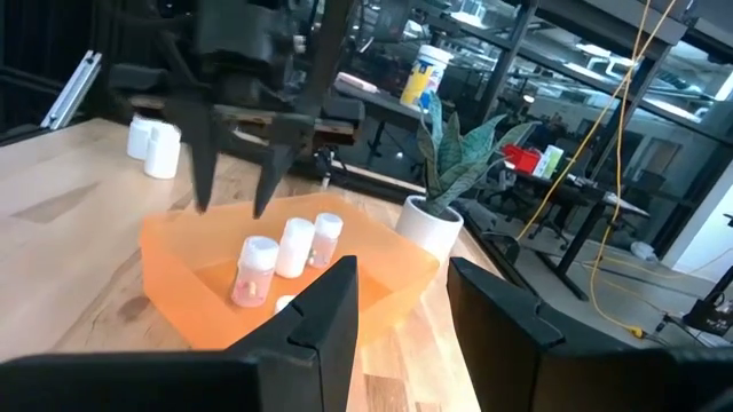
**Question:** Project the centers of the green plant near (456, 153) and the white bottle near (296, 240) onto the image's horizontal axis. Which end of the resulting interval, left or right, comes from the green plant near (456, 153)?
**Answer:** right

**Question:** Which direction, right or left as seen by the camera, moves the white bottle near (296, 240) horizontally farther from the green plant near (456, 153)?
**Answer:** left

